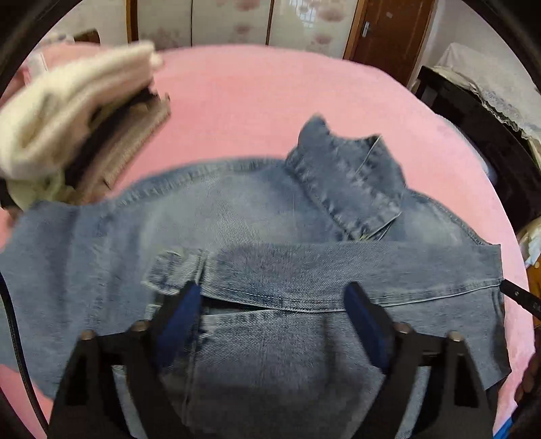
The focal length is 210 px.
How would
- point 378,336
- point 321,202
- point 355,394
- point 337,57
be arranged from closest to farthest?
point 378,336, point 355,394, point 321,202, point 337,57

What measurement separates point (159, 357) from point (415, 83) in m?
2.167

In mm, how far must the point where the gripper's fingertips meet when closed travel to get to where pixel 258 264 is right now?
16

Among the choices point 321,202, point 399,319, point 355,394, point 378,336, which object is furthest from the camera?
point 321,202

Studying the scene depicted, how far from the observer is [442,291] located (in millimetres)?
152

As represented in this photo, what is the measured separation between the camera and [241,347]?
0.117 m

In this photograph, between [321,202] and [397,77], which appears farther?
[397,77]

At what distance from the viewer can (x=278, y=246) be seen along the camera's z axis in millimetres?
150

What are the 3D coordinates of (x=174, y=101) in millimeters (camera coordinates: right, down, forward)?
(-193, -261, 335)

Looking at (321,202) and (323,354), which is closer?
(323,354)

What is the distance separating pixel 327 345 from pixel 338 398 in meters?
0.042

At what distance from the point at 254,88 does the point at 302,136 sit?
27.8 centimetres

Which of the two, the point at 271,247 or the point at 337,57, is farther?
the point at 337,57

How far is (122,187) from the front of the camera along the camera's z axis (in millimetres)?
204

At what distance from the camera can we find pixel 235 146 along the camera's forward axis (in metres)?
0.249

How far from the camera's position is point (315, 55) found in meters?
0.807

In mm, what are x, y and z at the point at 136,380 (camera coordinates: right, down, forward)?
(-41, 47, 41)

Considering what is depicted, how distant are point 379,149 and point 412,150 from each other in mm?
169

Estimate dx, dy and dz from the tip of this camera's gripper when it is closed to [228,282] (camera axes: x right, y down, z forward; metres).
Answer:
(-0.026, 0.001, 0.001)

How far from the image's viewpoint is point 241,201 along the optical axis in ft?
0.607

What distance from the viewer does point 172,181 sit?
0.187 m

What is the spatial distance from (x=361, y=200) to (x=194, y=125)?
25.9 cm

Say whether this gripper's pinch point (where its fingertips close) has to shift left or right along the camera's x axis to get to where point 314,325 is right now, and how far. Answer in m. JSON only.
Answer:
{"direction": "right", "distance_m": 0.031}

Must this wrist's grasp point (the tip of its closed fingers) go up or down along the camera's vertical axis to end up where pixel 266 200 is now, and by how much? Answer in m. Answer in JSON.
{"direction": "up", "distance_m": 0.061}

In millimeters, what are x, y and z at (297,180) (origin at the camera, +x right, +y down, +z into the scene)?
(28, -47, 198)

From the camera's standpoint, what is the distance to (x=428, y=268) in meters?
0.167

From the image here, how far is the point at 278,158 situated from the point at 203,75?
46.3 centimetres
